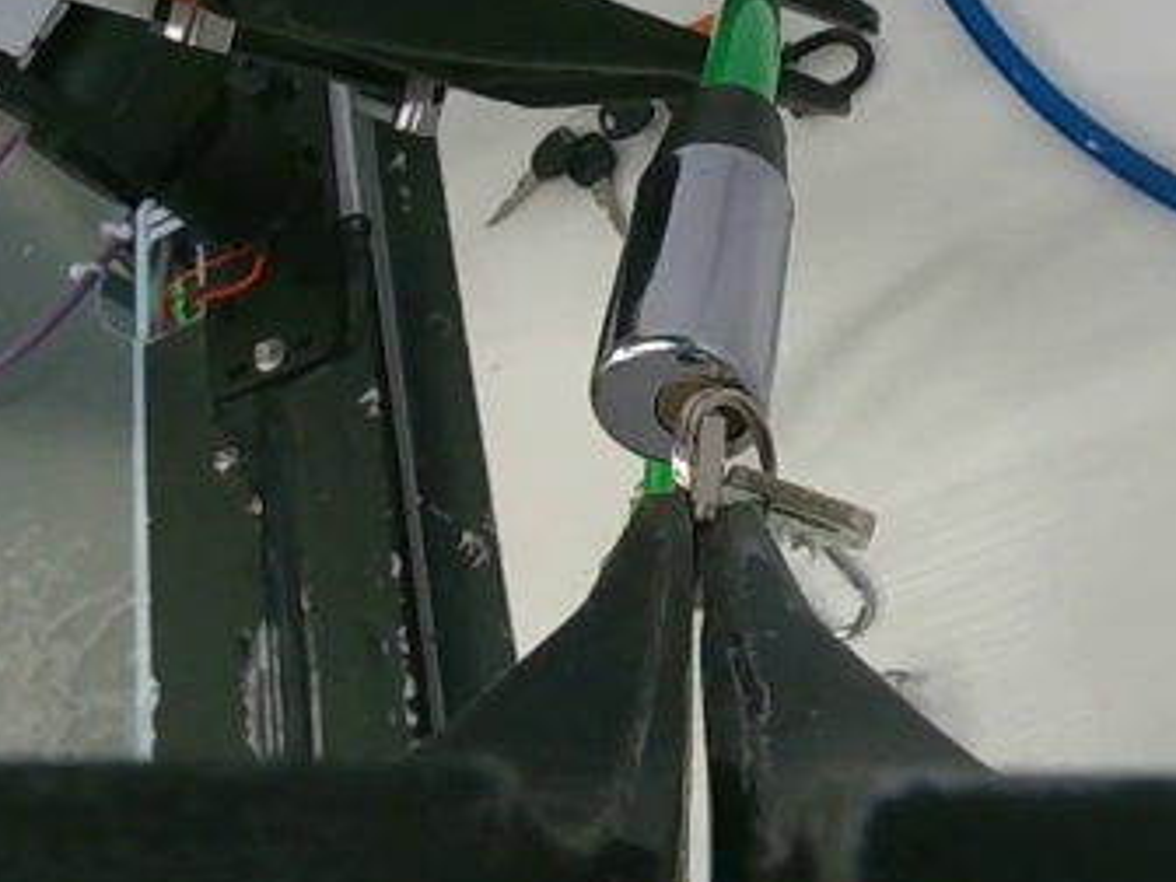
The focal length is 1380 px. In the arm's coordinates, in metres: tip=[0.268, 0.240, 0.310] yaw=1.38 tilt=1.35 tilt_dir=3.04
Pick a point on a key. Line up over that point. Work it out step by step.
Key: pixel (712, 453)
Spot straight below the gripper: (1108, 853)
Gap right in the image ≈ 0.003 m
Gap up in the image ≈ 0.007 m
Image right, in the arm's axes = (cos(yaw), sin(yaw)) = (cos(1.38), sin(1.38)) = (0.190, 0.982)
Image up, in the arm's axes = (-sin(yaw), cos(yaw)) = (-0.982, 0.190)
Move = gap right · image right + gap up · image up = 0.003 · (0.190, 0.982) + 0.007 · (-0.982, 0.190) = (-0.006, 0.004) m
Target = tip + move = (0.268, 0.240) + (-0.006, 0.004) = (0.262, 0.244) m
Length of the move = √((-0.006)² + 0.004²) = 0.007 m
Lined up before the move (within 0.02 m)? 0.007 < 0.02, so yes
